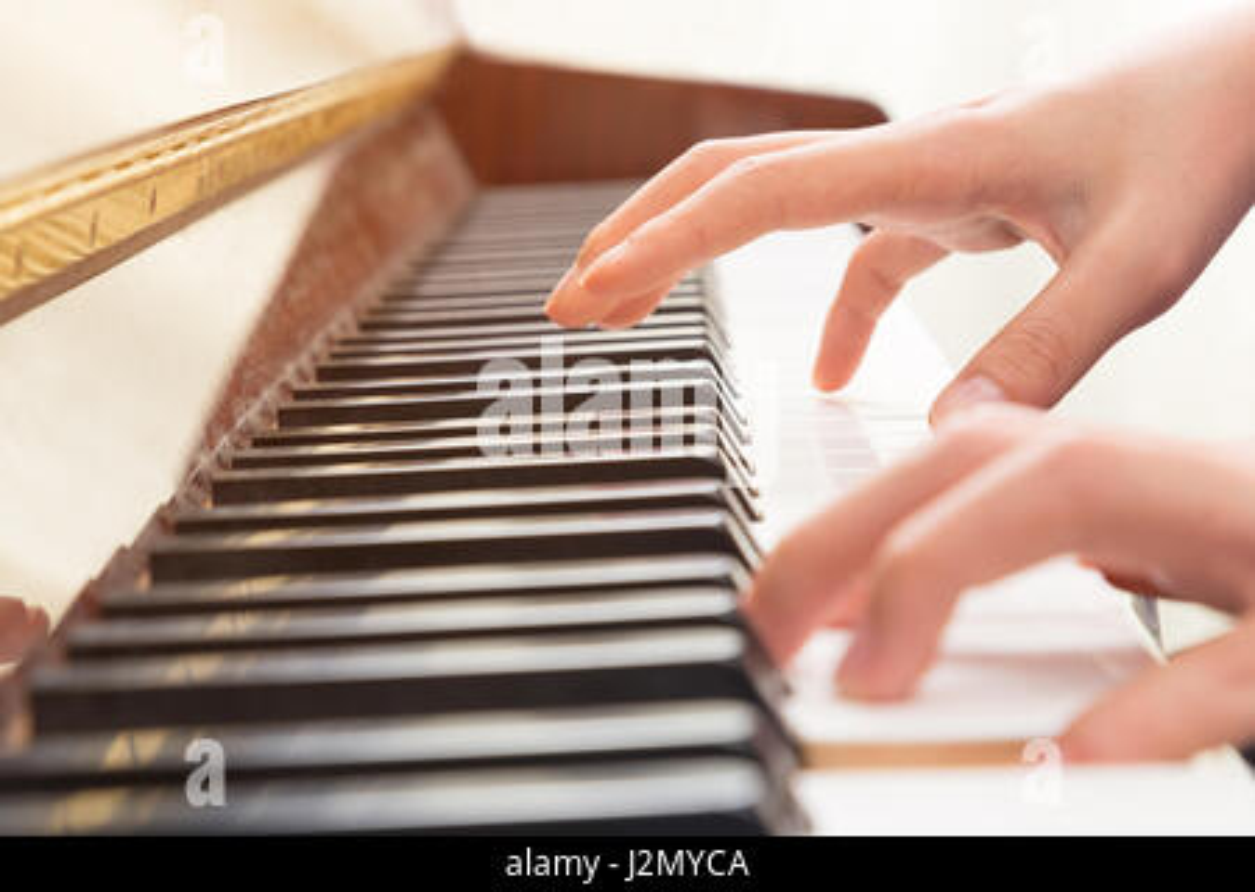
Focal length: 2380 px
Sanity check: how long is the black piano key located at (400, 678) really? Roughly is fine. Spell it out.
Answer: ninety-three millimetres
